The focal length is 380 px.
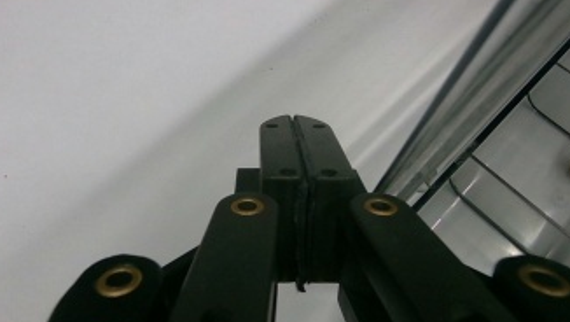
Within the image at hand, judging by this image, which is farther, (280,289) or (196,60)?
(196,60)

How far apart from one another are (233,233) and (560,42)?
13.5cm

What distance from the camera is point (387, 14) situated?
0.646 feet

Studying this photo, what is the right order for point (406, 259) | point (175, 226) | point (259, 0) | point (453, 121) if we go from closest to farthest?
point (406, 259) → point (453, 121) → point (175, 226) → point (259, 0)

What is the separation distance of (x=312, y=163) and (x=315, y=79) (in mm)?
96

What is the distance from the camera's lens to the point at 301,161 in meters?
0.09

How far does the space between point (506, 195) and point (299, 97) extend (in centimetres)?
9.6

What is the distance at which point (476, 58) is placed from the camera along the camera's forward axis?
0.19 meters

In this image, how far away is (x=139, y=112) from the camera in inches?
6.55

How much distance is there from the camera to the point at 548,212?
0.519ft

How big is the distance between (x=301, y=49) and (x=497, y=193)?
10.7 cm

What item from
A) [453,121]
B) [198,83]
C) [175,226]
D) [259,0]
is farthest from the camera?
[259,0]

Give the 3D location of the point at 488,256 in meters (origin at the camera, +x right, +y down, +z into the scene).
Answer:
(0.078, 0.037, 0.150)

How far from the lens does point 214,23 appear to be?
0.19 metres

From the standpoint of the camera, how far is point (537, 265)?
65 millimetres

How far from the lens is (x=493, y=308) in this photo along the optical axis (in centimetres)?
5.4

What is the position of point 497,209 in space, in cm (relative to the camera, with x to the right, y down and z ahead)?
(8.6, 2.0, 15.7)

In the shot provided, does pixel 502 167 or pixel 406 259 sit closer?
pixel 406 259

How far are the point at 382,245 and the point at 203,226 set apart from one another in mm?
96

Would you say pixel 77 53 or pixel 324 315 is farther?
pixel 77 53

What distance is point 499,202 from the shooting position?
0.16 metres

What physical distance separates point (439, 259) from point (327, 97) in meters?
0.12

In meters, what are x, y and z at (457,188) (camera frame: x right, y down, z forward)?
(0.070, 0.011, 0.159)
